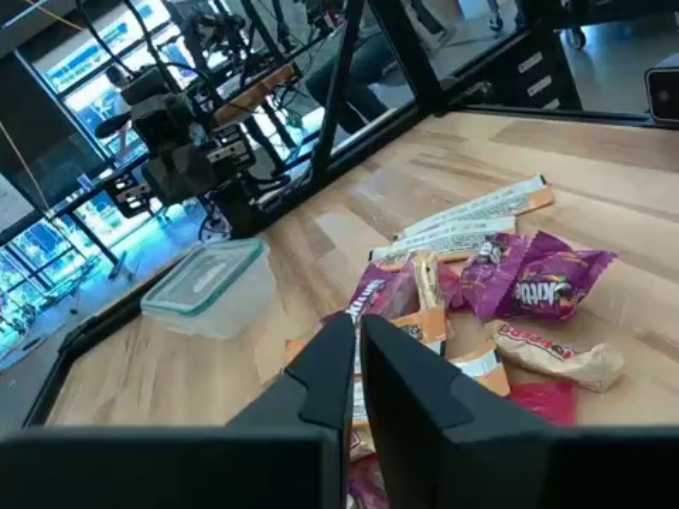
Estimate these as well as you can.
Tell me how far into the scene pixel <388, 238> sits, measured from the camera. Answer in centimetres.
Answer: around 51.5 cm
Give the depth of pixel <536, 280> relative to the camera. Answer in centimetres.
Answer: around 29.5 cm
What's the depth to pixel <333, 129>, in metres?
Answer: around 0.778 m
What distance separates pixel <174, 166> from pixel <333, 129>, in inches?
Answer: around 12.6 in
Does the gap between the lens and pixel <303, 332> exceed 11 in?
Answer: yes
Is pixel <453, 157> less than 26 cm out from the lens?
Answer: no
